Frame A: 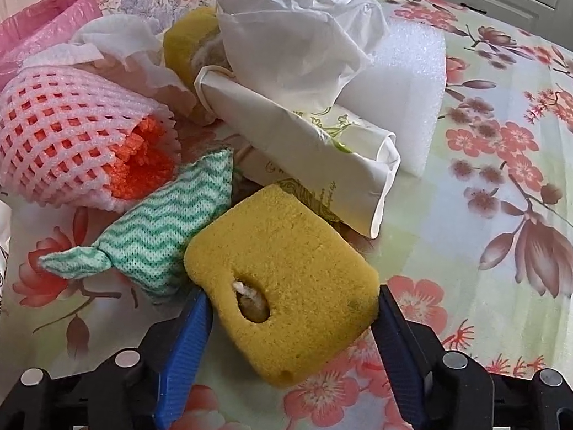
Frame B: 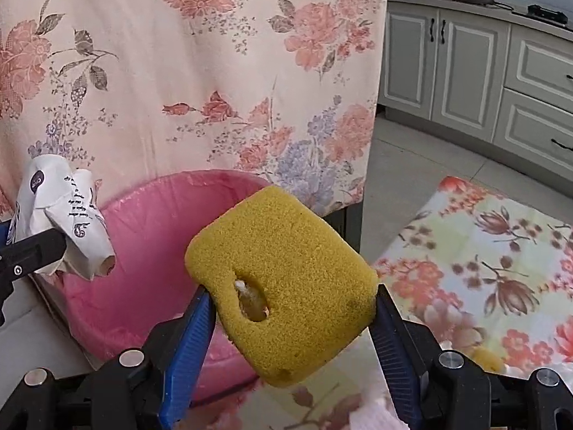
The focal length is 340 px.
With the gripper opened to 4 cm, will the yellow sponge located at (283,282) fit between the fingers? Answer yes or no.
no
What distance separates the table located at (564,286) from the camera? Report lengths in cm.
About 29.0 cm from the camera.
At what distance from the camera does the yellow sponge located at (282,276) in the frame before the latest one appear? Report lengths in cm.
It's about 11.5 cm away.
